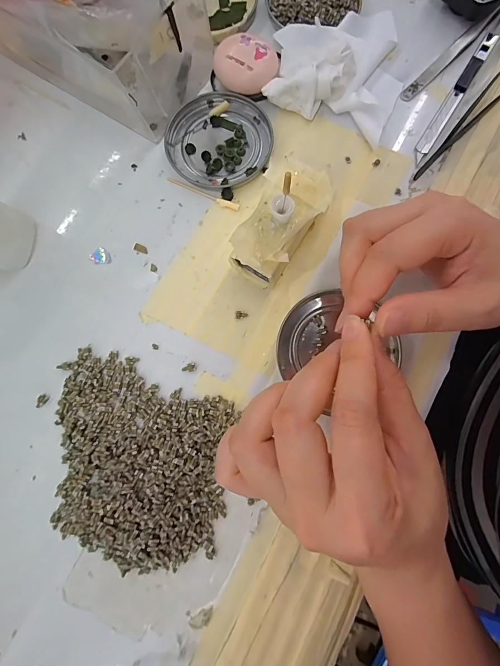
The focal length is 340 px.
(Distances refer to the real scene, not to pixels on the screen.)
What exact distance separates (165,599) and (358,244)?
233 millimetres

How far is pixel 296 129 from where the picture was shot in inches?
9.35

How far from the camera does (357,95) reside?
22.0 centimetres

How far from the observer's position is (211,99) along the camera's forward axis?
24.2cm

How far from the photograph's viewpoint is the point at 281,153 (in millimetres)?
238

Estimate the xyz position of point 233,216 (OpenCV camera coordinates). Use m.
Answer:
(-0.010, -0.089, 0.240)

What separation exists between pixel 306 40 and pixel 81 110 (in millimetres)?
186

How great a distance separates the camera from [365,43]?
225 mm

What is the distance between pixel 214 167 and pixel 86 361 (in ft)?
0.531

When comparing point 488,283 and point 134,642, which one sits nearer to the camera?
point 488,283

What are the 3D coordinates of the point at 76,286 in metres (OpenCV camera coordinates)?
(-0.119, -0.038, 0.251)

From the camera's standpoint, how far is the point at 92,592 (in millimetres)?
241

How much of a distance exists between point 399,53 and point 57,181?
0.291 meters

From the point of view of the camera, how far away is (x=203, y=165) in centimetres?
24.4

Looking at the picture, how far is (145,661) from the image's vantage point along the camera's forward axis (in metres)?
0.237

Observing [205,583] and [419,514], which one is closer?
[419,514]

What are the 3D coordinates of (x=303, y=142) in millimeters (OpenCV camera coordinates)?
(43, -152, 238)

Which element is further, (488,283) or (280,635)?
(280,635)

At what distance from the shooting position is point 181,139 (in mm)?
246

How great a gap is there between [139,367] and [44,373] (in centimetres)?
6.3

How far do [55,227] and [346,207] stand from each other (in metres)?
0.214

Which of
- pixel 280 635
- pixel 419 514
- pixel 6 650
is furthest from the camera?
pixel 6 650

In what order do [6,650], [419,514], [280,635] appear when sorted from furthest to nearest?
[6,650], [280,635], [419,514]
